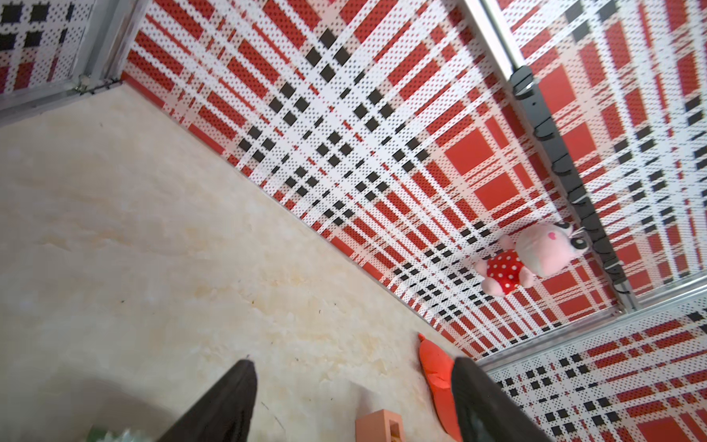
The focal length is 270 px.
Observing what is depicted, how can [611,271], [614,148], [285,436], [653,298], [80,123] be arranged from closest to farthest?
1. [285,436]
2. [80,123]
3. [614,148]
4. [611,271]
5. [653,298]

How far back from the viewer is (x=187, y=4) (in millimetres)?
388

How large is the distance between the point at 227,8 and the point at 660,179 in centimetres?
84.0

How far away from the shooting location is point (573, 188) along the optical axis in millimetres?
507

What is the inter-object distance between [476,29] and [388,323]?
0.546 m

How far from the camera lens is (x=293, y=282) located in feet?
1.527

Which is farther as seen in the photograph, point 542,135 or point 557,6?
point 542,135

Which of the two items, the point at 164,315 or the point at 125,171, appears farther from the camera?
the point at 125,171

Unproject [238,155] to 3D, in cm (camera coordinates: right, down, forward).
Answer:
(-22.9, -12.3, 53.4)

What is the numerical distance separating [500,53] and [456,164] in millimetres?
191

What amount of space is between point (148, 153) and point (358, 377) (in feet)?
1.537

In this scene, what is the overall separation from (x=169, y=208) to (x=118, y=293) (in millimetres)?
127

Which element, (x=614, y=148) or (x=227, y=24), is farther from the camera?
(x=614, y=148)

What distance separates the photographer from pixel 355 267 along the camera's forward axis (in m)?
0.651

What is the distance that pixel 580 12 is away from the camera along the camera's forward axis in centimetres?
38.0

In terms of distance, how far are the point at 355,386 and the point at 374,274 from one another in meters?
0.323

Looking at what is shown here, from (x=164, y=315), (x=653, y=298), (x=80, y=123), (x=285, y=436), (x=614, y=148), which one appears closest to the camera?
(x=164, y=315)

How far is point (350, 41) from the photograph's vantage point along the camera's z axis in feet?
1.353

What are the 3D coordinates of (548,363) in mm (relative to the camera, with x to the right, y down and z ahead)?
(603, 415, 824)

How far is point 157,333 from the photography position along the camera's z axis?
0.279 meters

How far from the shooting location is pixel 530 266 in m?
0.551

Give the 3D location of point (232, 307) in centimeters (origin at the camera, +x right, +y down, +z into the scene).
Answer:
(-16.2, 10.8, 35.7)

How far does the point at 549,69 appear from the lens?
1.389ft
